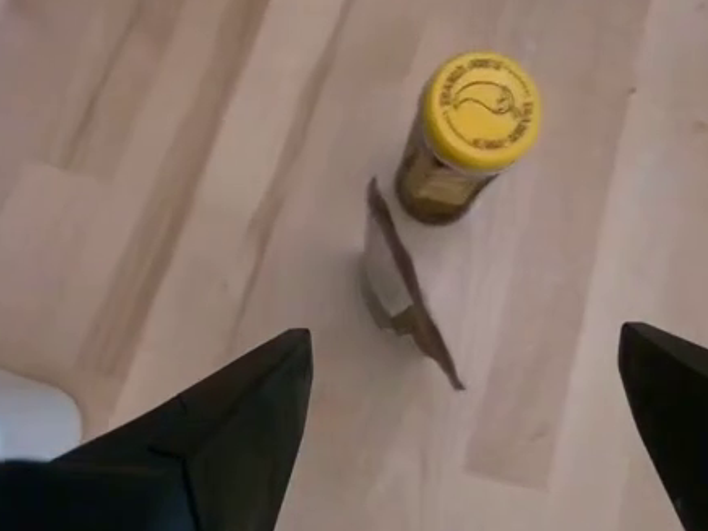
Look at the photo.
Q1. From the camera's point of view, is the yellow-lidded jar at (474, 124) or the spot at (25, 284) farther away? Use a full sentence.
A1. Measured from the camera, the farther of the spot at (25, 284) and the yellow-lidded jar at (474, 124) is the spot at (25, 284).

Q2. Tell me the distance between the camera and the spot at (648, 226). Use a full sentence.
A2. The distance between the lens and the spot at (648, 226) is 30.8 cm.

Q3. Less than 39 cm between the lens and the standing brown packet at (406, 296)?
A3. yes

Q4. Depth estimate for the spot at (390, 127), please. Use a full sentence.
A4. The camera sees the spot at (390, 127) at a depth of 31.5 cm.

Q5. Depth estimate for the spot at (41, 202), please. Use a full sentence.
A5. The photo places the spot at (41, 202) at a depth of 30.4 cm.

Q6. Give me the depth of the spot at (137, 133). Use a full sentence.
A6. The camera sees the spot at (137, 133) at a depth of 31.1 cm.

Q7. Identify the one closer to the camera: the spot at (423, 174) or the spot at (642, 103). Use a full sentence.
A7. Of the spot at (423, 174) and the spot at (642, 103), the one in front from the camera's view is the spot at (423, 174).

